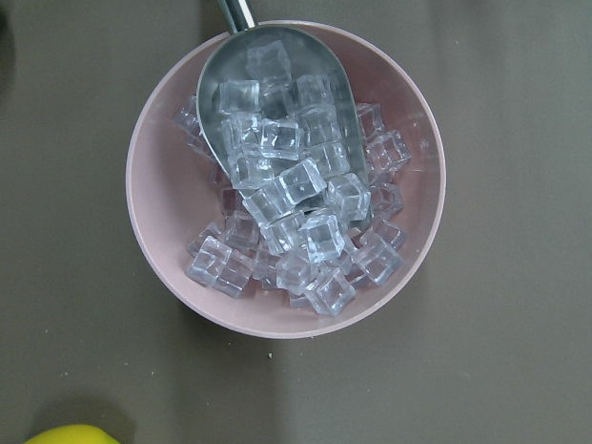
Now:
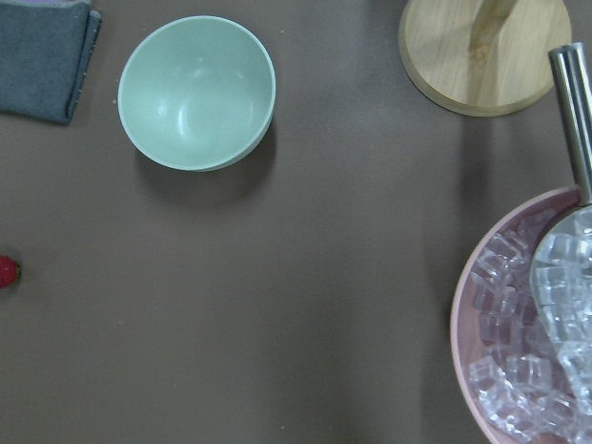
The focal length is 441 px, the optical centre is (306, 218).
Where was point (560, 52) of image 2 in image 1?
out of view
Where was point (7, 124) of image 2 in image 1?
out of view
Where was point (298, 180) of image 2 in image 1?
[40, 84]
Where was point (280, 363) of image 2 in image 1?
[40, 269]
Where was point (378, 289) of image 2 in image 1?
hidden
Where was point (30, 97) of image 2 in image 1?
out of view
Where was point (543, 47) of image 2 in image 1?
out of view
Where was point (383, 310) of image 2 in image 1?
hidden
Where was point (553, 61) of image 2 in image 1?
out of view
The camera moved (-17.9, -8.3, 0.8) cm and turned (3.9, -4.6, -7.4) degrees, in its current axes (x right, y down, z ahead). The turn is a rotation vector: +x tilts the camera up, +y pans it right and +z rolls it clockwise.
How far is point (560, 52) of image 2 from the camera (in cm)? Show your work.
Same point in image 1: out of view, so can't triangulate
Depth by eye ~ 25.9 cm
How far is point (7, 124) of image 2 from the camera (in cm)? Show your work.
Same point in image 1: out of view, so can't triangulate
Depth by eye ~ 44.1 cm
